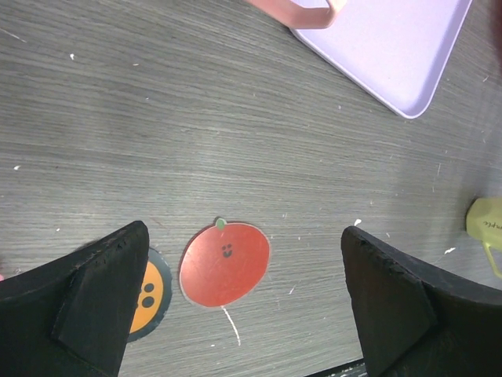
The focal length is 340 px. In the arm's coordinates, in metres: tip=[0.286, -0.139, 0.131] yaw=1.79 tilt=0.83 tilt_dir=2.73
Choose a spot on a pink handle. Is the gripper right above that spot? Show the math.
Pink handle: pixel (300, 17)
Going straight down, the gripper lands at: (157, 184)
Offset right in the image ≈ 0.064 m
Offset up in the image ≈ 0.105 m
Image right, in the arm's axes = (cos(yaw), sin(yaw)) = (cos(1.79), sin(1.79)) = (-0.217, 0.976)
Image up, in the arm's axes = (-sin(yaw), cos(yaw)) = (-0.976, -0.217)
Move = offset right × image right + offset up × image up = 0.064 × (-0.217, 0.976) + 0.105 × (-0.976, -0.217) = (-0.116, 0.040) m
Goal = tip + move = (0.286, -0.139) + (-0.116, 0.040) = (0.170, -0.099) m
Distance to move = √((-0.116)² + 0.040²) = 0.123 m
Lined up (within 0.02 m)? 0.123 ≥ 0.02, so no
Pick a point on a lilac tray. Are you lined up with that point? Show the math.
Lilac tray: pixel (386, 43)
Going straight down, the gripper lands at: (157, 184)
Offset right in the image ≈ 0.228 m
Offset up in the image ≈ 0.116 m
Image right, in the arm's axes = (cos(yaw), sin(yaw)) = (cos(1.79), sin(1.79)) = (-0.217, 0.976)
Image up, in the arm's axes = (-sin(yaw), cos(yaw)) = (-0.976, -0.217)
Move = offset right × image right + offset up × image up = 0.228 × (-0.217, 0.976) + 0.116 × (-0.976, -0.217) = (-0.163, 0.197) m
Goal = tip + move = (0.286, -0.139) + (-0.163, 0.197) = (0.123, 0.058) m
Distance to move = √((-0.163)² + 0.197²) = 0.256 m
Lined up (within 0.02 m)? 0.256 ≥ 0.02, so no
